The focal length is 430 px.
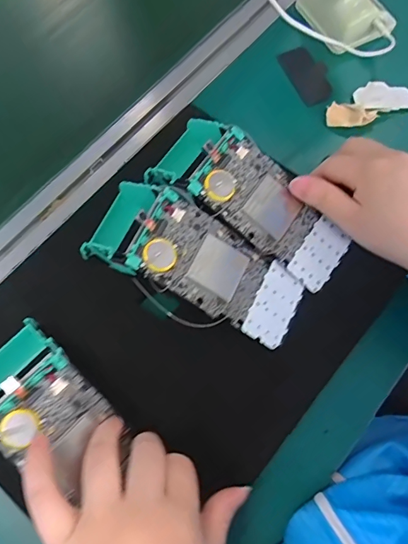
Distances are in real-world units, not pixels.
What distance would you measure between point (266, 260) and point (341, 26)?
26.9 centimetres

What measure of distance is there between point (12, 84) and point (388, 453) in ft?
2.049

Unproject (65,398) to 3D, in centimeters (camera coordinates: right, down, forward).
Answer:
(-9.3, 8.5, 28.1)

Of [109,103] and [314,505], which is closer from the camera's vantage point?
[314,505]

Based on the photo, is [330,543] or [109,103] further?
[109,103]

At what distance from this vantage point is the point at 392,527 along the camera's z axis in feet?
0.851

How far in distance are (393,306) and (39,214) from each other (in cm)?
32.3

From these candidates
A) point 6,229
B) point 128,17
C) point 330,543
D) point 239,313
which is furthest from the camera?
point 128,17

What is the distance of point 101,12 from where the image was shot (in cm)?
56.9

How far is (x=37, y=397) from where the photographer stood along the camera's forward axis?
27.5cm

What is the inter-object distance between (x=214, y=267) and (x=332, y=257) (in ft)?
0.339

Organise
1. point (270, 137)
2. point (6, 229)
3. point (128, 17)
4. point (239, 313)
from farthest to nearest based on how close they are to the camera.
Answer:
point (128, 17) → point (270, 137) → point (6, 229) → point (239, 313)

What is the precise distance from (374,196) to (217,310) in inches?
5.50

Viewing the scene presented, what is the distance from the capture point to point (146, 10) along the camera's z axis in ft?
1.752

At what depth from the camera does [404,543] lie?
253mm

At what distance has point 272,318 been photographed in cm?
34.2

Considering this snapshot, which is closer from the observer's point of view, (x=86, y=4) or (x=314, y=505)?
(x=314, y=505)

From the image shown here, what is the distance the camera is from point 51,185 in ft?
1.368

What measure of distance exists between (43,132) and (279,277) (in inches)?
17.39

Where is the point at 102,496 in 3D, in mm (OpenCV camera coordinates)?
(-53, 117, 217)

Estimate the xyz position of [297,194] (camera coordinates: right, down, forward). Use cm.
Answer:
(7.4, -6.2, 35.7)

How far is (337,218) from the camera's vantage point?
34.7 centimetres

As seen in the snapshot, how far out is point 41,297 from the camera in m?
0.344
